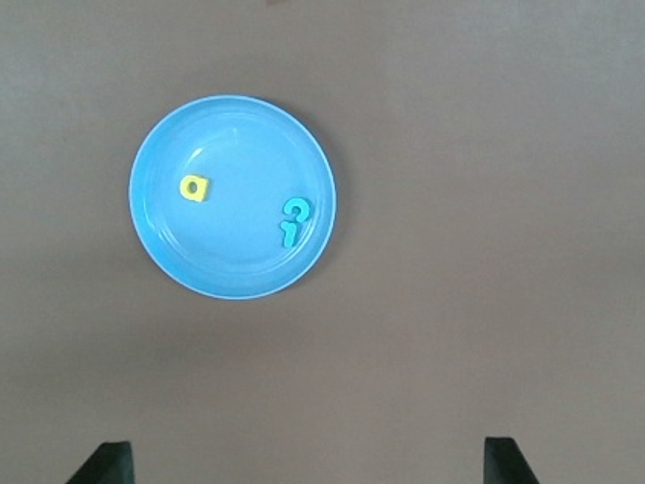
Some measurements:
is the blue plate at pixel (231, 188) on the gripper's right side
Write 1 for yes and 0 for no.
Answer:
0
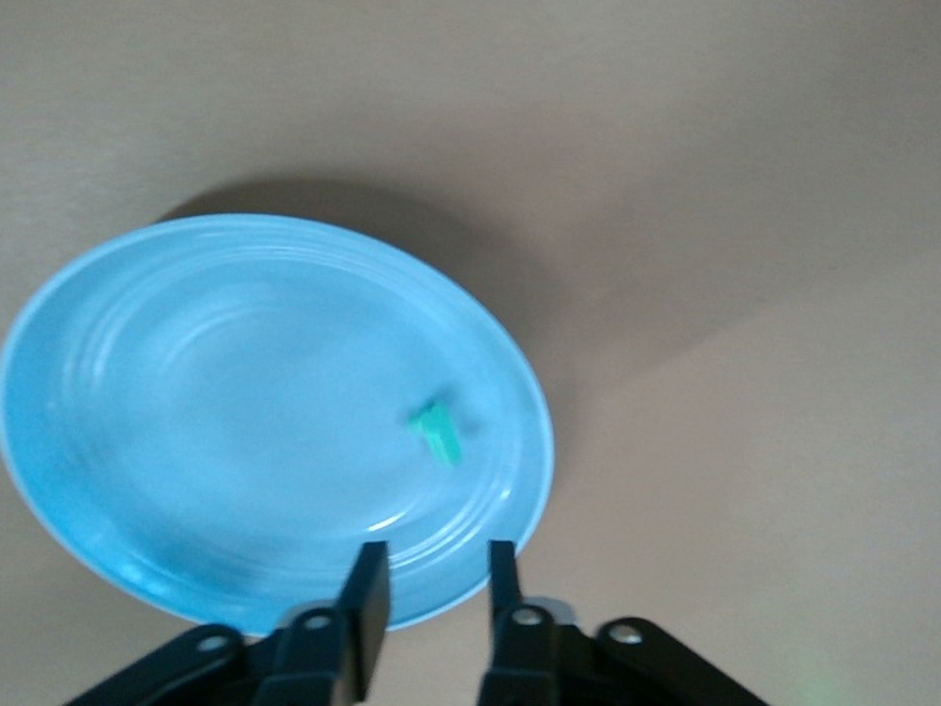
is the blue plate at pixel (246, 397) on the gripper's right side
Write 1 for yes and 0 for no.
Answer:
0
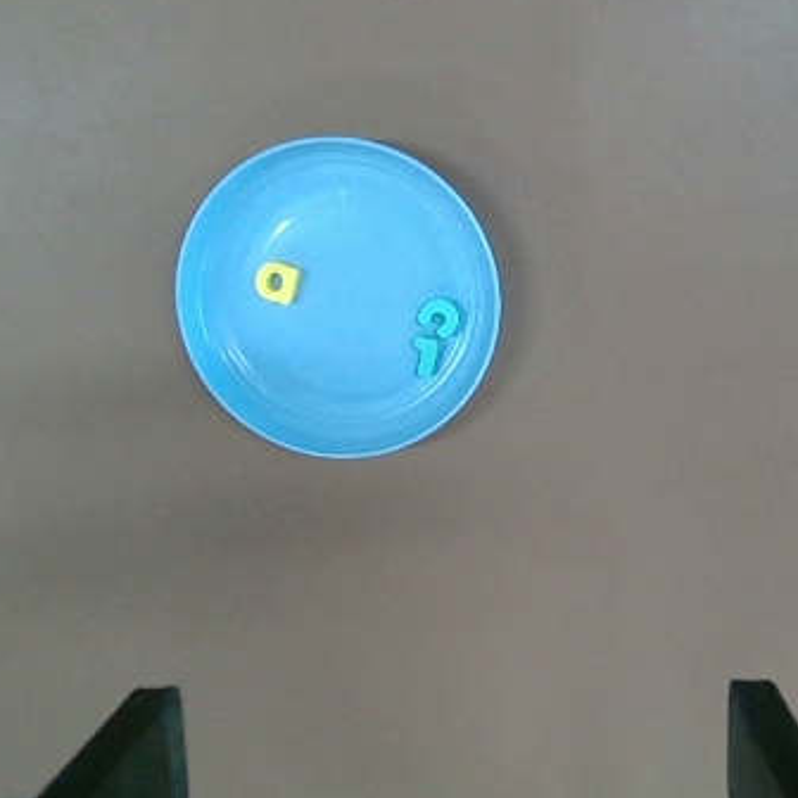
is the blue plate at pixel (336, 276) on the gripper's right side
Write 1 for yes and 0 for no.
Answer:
0
